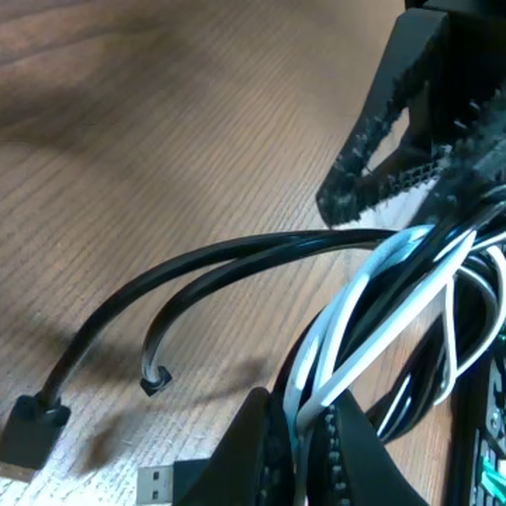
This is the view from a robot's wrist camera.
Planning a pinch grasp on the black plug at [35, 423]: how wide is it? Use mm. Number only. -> 16
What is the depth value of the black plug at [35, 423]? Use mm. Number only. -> 142
